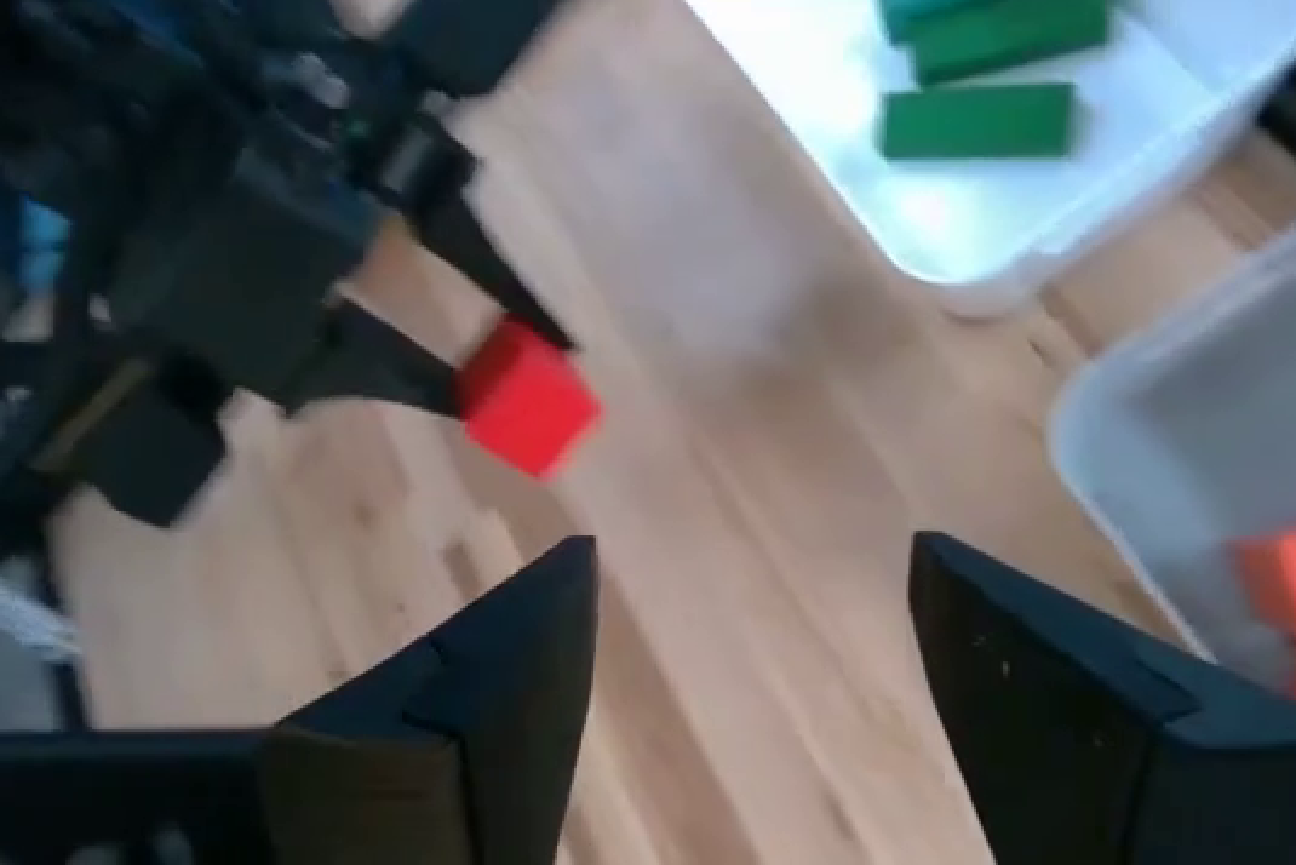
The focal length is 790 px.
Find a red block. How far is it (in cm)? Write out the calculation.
Position in the image: (524, 396)
Edge pixels: (471, 356), (573, 442)
Size in the image = √((573 − 471)² + (442 − 356)²) = 133 px
True size ≈ 4.1 cm
Depth = focal length × true size / size in the image = 790 × 4.1 / 133 = 24.4 cm
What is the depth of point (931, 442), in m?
0.323
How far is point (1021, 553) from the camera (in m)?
0.303
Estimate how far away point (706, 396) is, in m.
0.368
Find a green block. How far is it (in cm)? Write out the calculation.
Position in the image: (955, 122)
Edge pixels: (880, 123), (1071, 119)
Size in the image = √((1071 − 880)² + (123 − 119)²) = 191 px
True size ≈ 7.4 cm
Depth = focal length × true size / size in the image = 790 × 7.4 / 191 = 30.6 cm
